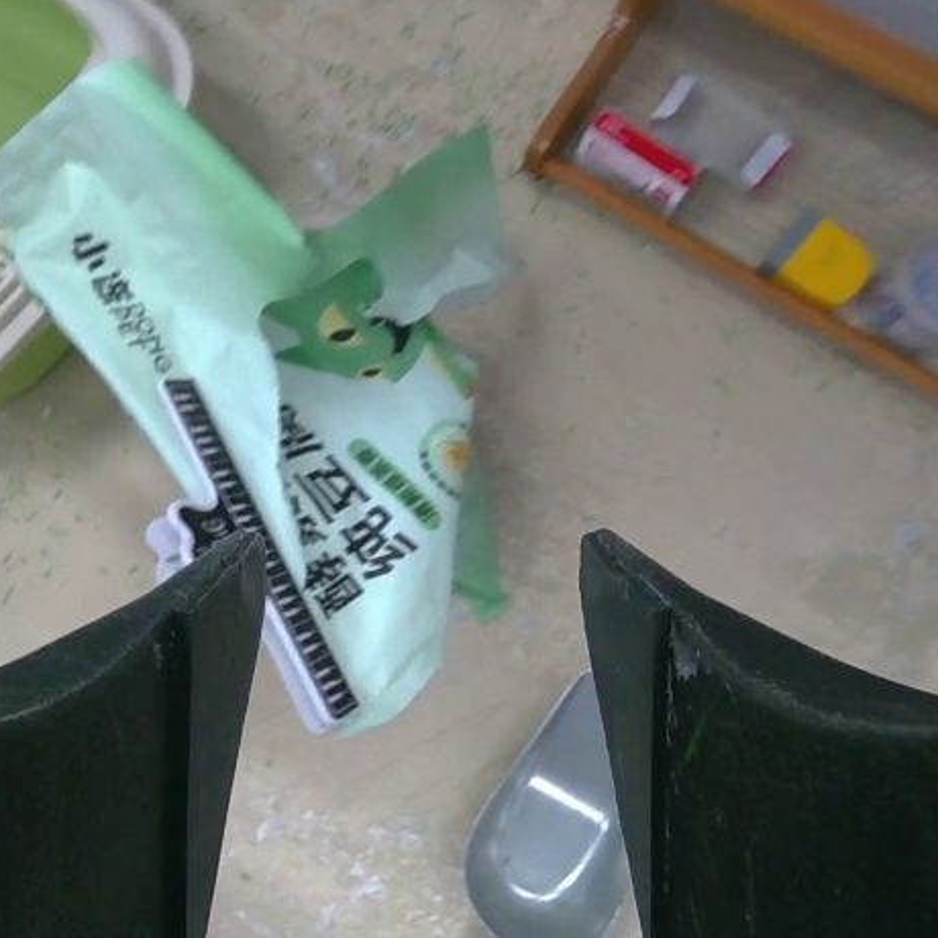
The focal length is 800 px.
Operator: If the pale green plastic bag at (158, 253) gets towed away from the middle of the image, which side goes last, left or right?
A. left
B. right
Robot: B. right
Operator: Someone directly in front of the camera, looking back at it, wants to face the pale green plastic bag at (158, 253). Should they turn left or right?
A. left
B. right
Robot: B. right
